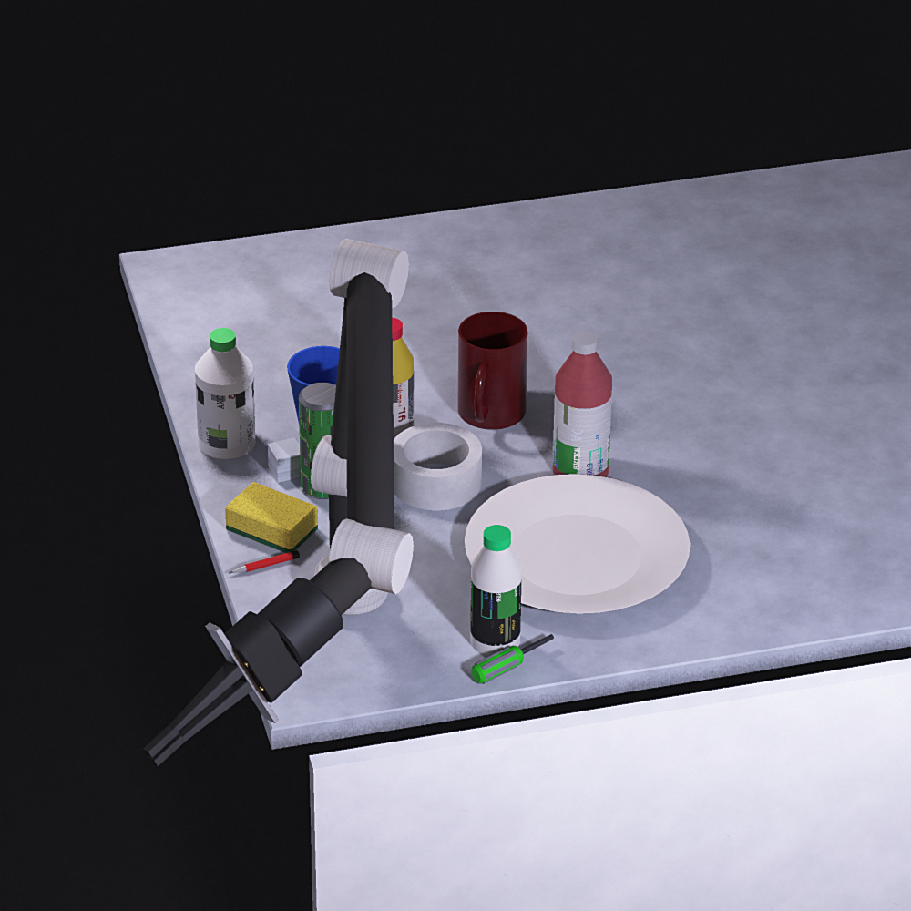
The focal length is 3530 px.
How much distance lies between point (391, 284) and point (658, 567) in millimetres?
488

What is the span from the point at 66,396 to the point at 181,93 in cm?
96.1

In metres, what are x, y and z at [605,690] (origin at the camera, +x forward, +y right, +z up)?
(3.842, 0.163, -0.255)

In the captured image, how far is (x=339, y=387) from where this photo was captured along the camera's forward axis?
378.8 cm

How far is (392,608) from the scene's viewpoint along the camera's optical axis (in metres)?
3.921

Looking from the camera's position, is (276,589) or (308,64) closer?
(276,589)

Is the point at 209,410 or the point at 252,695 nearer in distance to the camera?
the point at 252,695

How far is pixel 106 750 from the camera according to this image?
5.017m

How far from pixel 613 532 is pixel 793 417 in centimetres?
32.1

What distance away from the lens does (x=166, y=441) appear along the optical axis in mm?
5609

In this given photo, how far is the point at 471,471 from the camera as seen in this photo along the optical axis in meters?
4.054

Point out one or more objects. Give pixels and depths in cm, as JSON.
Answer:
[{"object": "bottle", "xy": [582, 411], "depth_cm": 403.6}, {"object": "plate", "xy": [586, 541], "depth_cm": 401.2}]

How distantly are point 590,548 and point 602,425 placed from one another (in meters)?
0.152

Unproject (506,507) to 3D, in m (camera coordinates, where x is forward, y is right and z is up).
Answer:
(4.044, 0.058, -0.060)

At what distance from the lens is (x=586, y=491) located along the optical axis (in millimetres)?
4071

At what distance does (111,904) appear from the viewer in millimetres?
4766

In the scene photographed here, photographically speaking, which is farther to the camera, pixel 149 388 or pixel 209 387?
pixel 149 388

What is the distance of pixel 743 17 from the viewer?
22.000ft
